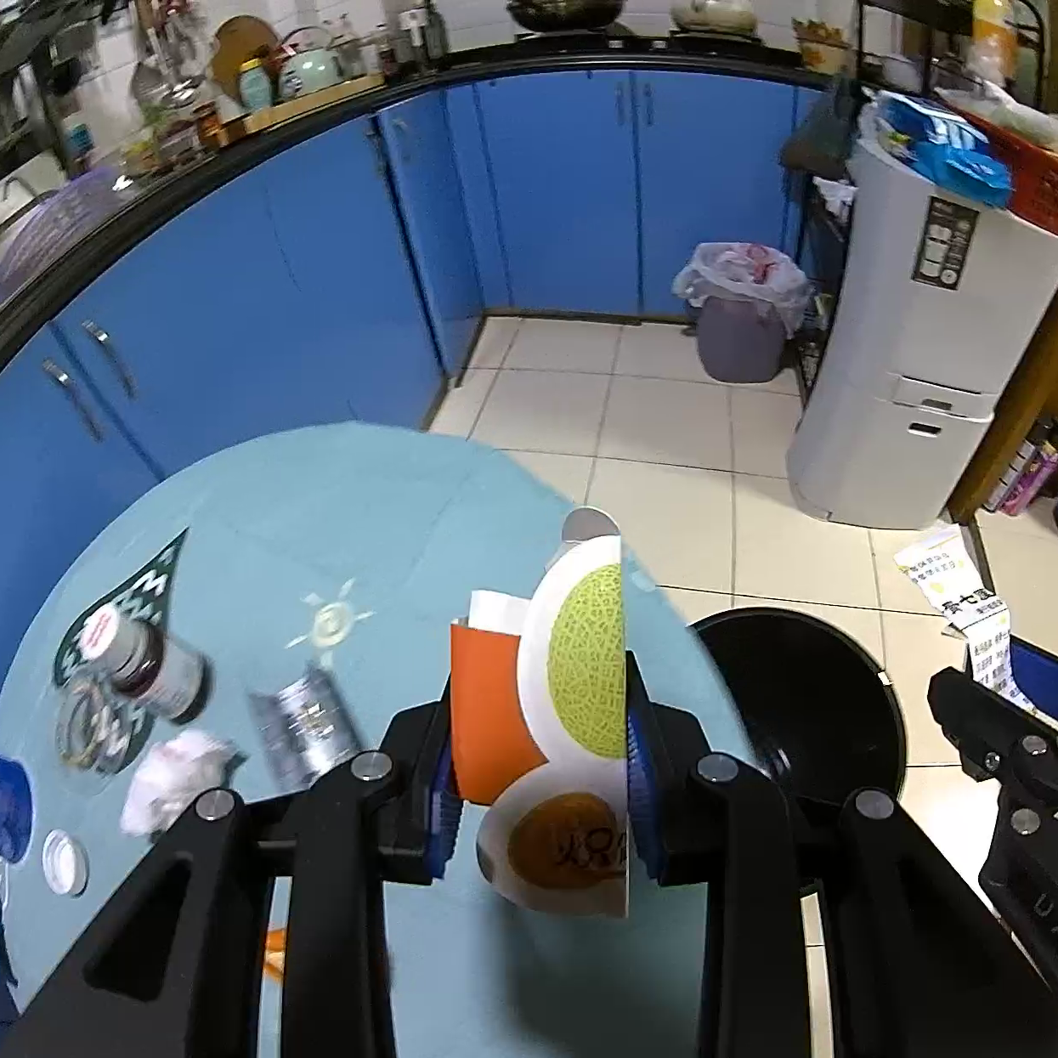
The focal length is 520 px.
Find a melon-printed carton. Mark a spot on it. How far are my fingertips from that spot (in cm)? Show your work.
Where the fingertips would meet: at (544, 681), depth ≈ 13.1 cm
Melon-printed carton: at (539, 669), depth ≈ 8.4 cm
Forward = object depth - fingertip depth = 8.4 - 13.1 = -4.7 cm
Right of the fingertips ≈ -0.1 cm
Down from the fingertips ≈ -1.4 cm
Total distance = sqrt(forward^2 + right^2 + down^2) = sqrt((-4.7)^2 + (-0.1)^2 + (-1.4)^2) = 4.9 cm
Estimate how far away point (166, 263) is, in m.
0.422
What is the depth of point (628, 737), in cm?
8.8
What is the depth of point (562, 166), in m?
1.048
